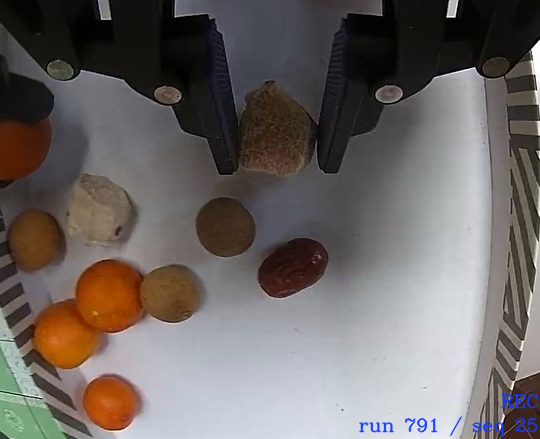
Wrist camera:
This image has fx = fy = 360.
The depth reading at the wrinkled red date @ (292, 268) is 133 millimetres.
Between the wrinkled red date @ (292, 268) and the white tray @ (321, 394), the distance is 76 millimetres.
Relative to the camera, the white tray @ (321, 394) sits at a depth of 162 millimetres.
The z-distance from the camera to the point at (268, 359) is 160 millimetres.
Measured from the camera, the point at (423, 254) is 141 millimetres away.
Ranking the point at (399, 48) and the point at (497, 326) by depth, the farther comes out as the point at (497, 326).
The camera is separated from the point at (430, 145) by 131 millimetres.
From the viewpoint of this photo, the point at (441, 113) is 127 millimetres away.
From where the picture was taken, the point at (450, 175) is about 132 millimetres away.
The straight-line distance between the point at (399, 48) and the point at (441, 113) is 73 millimetres.
